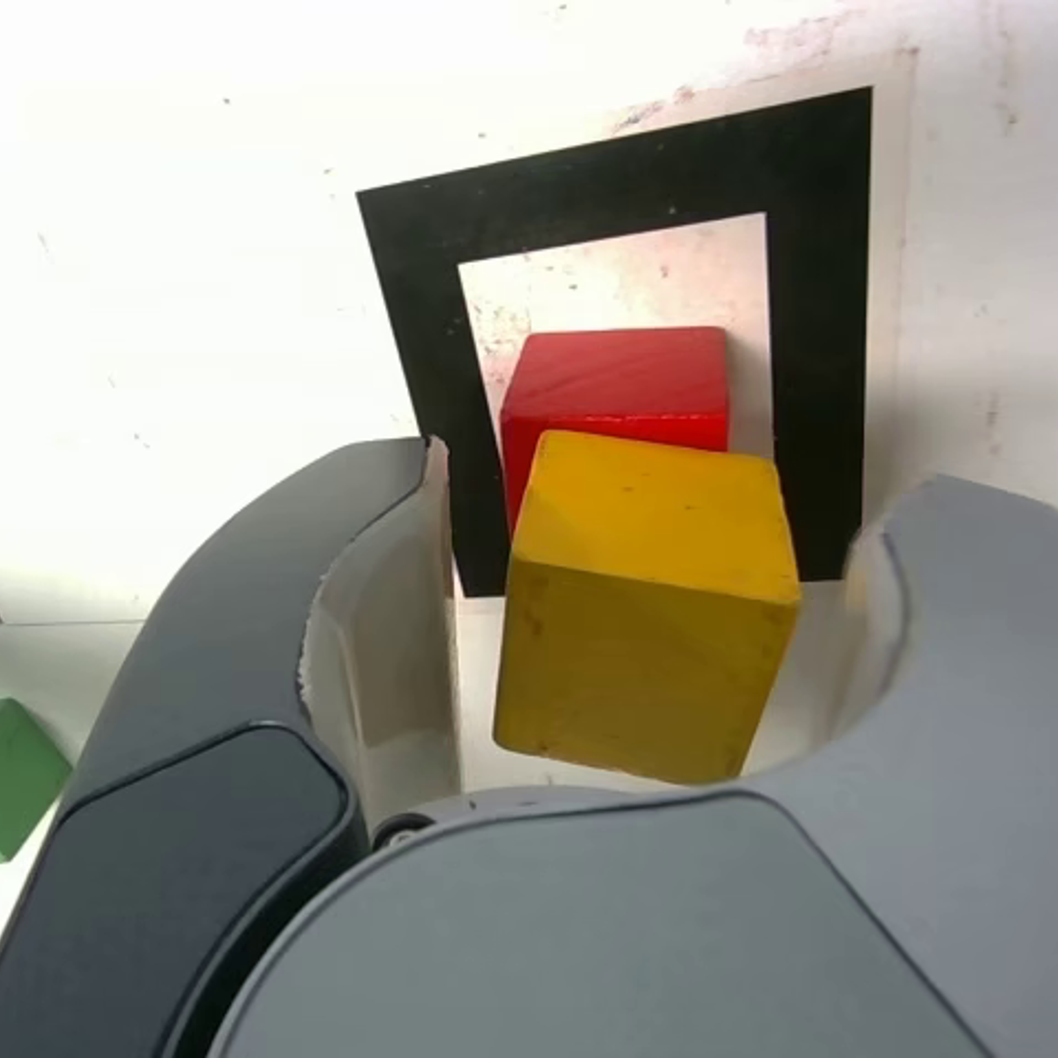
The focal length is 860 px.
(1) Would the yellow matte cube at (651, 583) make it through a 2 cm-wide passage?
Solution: no
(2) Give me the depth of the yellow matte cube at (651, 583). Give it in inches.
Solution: 4.5 in
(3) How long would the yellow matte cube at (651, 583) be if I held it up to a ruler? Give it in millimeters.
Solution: 52 mm
